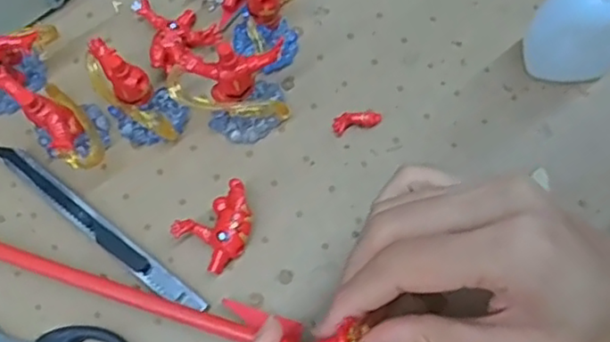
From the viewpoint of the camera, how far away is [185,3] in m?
0.346

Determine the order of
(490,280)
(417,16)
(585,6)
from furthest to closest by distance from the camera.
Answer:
(417,16)
(585,6)
(490,280)

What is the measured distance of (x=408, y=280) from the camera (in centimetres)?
21.7

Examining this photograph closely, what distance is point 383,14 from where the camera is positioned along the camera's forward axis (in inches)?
13.38

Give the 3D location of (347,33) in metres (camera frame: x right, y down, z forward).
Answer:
(0.022, -0.073, 0.336)

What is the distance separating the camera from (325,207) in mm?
303

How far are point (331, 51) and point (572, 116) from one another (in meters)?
0.124

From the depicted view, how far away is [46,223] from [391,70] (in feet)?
0.609

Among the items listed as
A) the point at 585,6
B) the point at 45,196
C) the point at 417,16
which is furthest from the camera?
the point at 417,16

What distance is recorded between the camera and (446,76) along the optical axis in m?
0.324

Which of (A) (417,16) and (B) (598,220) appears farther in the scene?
(A) (417,16)

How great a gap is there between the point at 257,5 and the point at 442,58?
9.9 cm

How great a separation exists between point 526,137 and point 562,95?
0.029m

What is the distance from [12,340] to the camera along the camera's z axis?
285 millimetres

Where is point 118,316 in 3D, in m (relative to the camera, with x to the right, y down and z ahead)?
(-0.085, 0.066, 0.290)

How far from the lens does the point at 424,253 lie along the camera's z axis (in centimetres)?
21.6

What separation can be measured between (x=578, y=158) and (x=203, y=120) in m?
0.183

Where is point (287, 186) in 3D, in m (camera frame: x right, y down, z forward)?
(-0.008, 0.008, 0.308)

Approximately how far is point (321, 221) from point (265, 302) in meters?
0.046

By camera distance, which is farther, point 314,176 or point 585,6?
point 314,176

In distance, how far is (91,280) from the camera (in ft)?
0.944

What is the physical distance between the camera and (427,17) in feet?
1.108

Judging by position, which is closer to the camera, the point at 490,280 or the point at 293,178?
the point at 490,280
